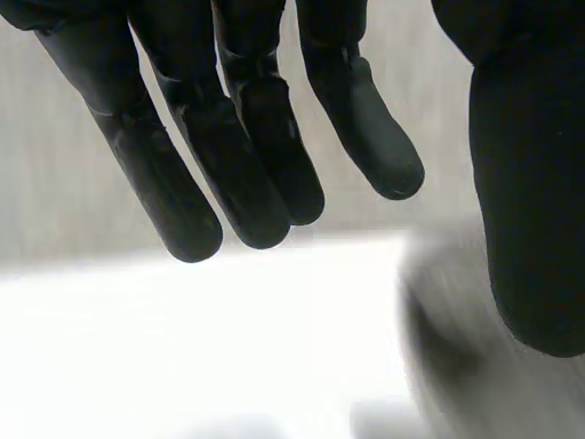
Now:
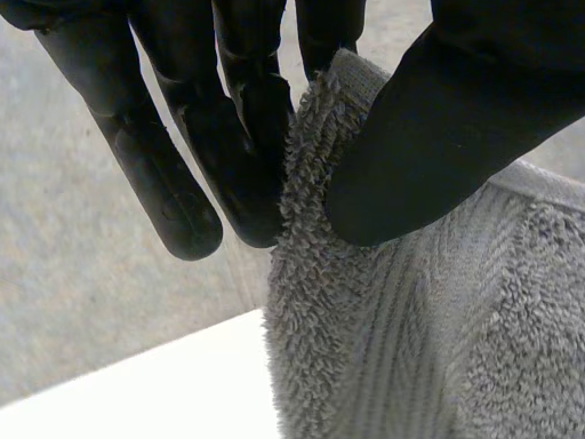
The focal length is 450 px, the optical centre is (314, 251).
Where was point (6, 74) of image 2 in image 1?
out of view
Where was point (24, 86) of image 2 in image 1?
out of view
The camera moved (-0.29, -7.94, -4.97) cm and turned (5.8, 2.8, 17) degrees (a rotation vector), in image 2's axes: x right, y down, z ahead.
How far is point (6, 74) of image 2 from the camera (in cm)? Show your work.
Match in image 1: out of view, so can't triangulate
Depth ≈ 55.2 cm
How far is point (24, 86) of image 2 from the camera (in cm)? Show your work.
Match in image 1: out of view, so can't triangulate
Depth ≈ 56.1 cm
